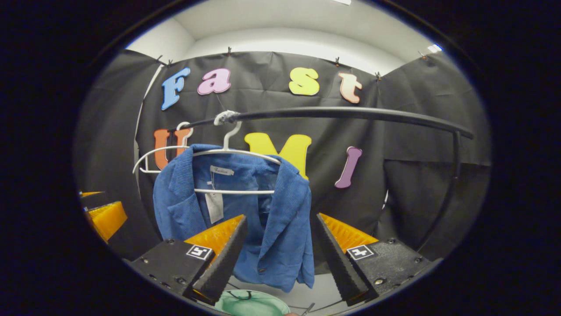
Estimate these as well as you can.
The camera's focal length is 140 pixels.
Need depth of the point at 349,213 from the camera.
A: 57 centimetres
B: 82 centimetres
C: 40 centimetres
B
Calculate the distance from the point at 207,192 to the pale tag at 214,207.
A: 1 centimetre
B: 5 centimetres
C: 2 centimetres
B
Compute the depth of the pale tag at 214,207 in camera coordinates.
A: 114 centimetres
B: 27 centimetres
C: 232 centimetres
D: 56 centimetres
B
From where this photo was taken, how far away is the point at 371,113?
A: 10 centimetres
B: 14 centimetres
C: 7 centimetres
B
